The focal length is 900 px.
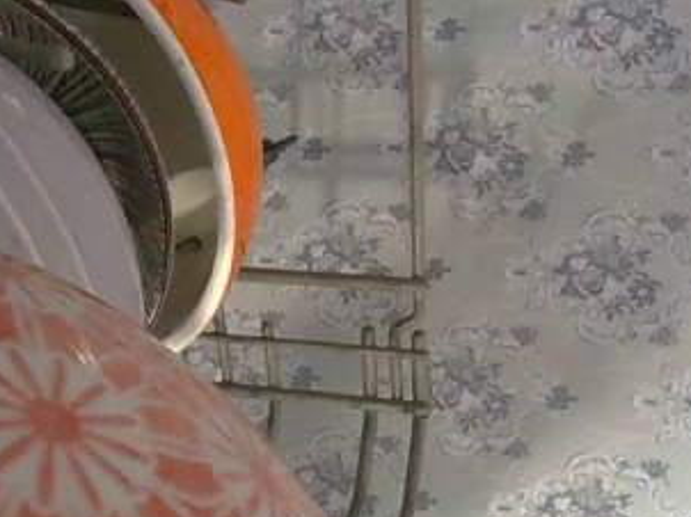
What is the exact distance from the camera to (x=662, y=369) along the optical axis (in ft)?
1.35

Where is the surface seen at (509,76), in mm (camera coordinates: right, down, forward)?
(78, -86, 438)

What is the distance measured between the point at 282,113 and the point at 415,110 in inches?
2.73

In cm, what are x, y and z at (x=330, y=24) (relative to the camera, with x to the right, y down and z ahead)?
(-0.7, -11.6, 46.3)

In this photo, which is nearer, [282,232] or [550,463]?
[550,463]

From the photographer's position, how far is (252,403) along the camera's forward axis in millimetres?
459

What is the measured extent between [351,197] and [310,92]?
5.7cm

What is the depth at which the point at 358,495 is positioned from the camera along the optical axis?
442 millimetres

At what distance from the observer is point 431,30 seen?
44.9 cm

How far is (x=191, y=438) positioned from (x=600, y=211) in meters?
0.38

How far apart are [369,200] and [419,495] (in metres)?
0.15

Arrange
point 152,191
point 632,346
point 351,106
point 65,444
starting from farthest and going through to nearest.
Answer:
point 351,106 → point 632,346 → point 152,191 → point 65,444

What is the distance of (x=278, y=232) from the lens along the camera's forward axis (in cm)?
46.5

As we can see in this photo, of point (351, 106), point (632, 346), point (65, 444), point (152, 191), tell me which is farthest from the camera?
point (351, 106)

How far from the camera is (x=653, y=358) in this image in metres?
0.41

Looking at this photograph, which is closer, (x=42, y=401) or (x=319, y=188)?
(x=42, y=401)

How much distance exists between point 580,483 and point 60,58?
32.2 cm

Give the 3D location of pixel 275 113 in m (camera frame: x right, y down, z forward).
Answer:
(-0.035, -0.073, 0.468)

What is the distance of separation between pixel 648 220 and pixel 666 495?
0.424ft

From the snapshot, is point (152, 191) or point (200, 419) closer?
point (200, 419)

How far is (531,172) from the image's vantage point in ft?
1.42

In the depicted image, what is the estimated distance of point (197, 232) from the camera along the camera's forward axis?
0.20 meters

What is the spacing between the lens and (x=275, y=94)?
469mm
